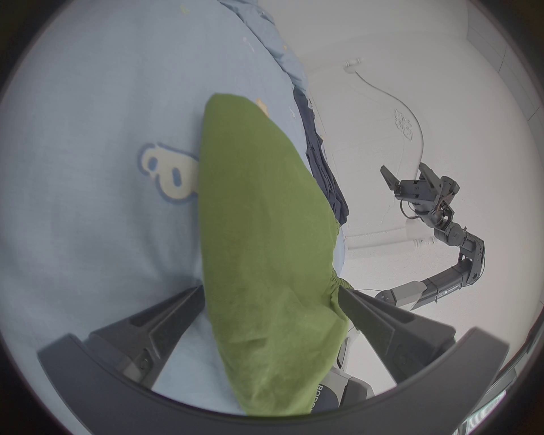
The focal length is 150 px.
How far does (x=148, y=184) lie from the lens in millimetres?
64

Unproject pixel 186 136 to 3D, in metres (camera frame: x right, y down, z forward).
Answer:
(-0.061, -0.058, 0.088)

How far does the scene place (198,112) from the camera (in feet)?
0.323

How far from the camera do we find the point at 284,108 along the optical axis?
317mm

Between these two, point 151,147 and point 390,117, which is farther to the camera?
point 390,117

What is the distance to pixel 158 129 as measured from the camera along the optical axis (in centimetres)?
7.0

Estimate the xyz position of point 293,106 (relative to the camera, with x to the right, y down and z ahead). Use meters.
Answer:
(0.074, -0.372, 0.420)

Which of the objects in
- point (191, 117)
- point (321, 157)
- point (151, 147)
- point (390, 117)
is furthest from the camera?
point (390, 117)

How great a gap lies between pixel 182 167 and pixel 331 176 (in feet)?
1.822

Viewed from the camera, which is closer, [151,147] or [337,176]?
[151,147]

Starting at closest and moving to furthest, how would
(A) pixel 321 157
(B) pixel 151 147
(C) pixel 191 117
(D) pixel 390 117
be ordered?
(B) pixel 151 147 → (C) pixel 191 117 → (A) pixel 321 157 → (D) pixel 390 117

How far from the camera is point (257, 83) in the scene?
213mm

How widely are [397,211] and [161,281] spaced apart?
964 mm

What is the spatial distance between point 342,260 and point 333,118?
2.986 feet

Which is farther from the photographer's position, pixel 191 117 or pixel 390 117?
pixel 390 117

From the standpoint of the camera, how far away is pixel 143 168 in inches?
2.44

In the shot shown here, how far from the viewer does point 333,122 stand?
0.839m

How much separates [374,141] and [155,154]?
103.5cm

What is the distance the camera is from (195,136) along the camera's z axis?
9.5 cm

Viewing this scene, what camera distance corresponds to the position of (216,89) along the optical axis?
0.391 feet

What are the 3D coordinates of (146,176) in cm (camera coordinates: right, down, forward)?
(-6.8, -2.3, 6.4)

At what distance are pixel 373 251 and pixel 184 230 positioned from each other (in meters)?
0.921

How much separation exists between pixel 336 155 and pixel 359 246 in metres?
0.576
